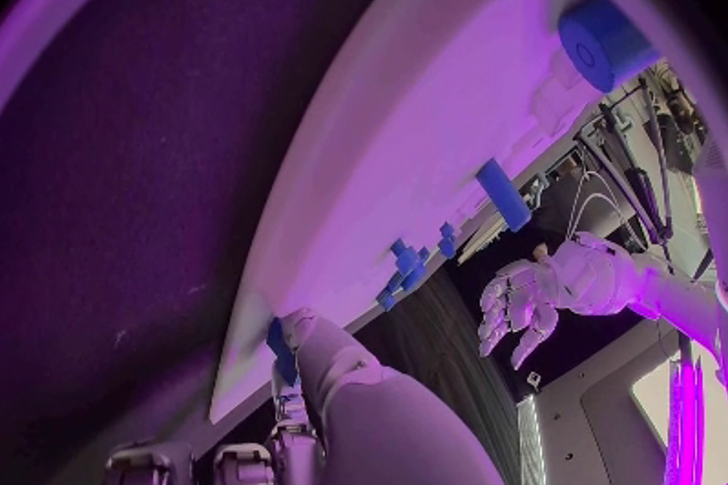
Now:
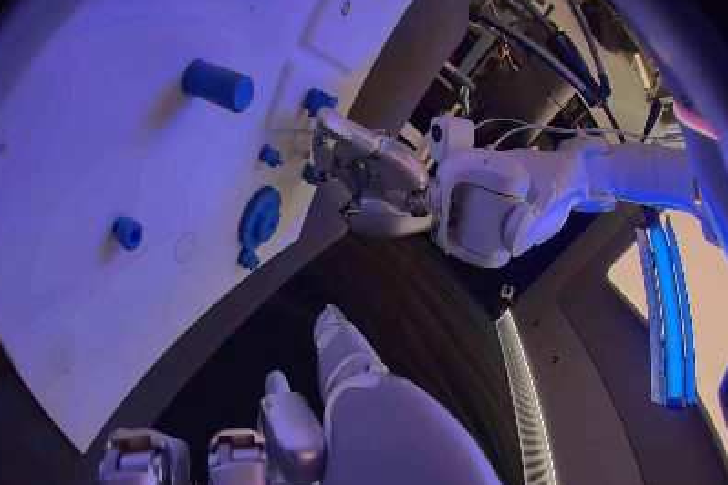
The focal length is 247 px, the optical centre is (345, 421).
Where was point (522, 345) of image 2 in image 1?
[540, 435]
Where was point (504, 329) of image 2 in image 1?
[524, 414]
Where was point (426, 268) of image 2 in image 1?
[465, 336]
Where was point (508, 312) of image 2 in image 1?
[530, 399]
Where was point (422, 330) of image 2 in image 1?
[456, 396]
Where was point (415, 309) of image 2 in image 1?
[452, 373]
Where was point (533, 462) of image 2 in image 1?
out of view
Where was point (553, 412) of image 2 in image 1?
out of view
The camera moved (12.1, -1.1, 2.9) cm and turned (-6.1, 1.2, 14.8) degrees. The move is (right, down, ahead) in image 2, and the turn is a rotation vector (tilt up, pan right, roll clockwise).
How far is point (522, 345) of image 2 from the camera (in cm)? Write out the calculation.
In image 1: (540, 435)
Lens distortion: too large to triangulate
Depth ~ 218.1 cm
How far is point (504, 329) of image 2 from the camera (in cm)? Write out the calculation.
In image 1: (524, 414)
Lens distortion: too large to triangulate
Depth ~ 250.2 cm
